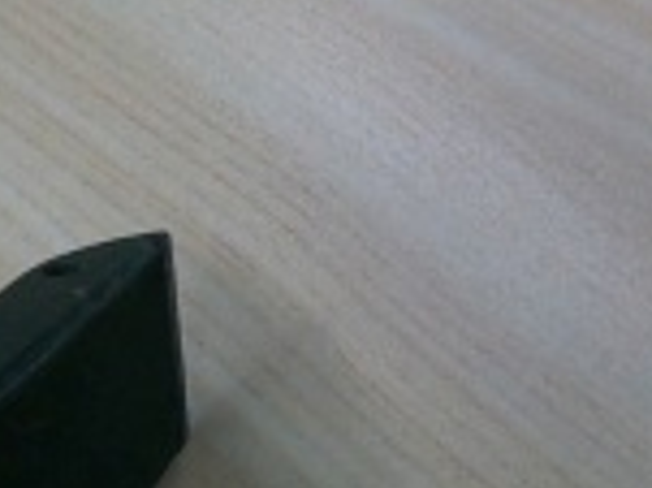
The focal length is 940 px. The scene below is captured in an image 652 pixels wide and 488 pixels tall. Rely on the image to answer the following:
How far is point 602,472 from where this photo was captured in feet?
0.314

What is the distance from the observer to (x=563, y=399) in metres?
0.099

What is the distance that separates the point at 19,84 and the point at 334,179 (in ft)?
0.144

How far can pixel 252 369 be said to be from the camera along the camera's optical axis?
0.108m

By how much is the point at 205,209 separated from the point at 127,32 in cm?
3.0

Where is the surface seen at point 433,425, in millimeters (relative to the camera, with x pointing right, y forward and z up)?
(12, 101, -19)

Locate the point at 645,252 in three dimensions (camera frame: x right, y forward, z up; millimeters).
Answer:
(37, 104, -1)

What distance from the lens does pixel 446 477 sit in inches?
3.89

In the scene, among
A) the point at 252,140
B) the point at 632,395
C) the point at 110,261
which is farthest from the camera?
the point at 252,140

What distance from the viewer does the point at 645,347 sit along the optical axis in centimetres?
10.0

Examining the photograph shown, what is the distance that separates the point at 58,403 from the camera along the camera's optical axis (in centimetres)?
6.9

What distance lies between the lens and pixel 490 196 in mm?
111

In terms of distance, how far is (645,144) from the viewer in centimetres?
11.0

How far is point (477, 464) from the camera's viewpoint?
9.9 centimetres

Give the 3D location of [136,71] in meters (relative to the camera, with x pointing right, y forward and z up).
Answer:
(-0.024, 0.127, 0.022)

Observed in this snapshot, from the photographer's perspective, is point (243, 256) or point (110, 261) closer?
point (110, 261)

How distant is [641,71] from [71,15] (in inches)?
2.99

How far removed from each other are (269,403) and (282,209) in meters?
0.023

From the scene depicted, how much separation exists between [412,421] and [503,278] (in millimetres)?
19

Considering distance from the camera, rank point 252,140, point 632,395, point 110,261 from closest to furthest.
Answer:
point 110,261, point 632,395, point 252,140

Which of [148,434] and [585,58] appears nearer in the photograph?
[148,434]
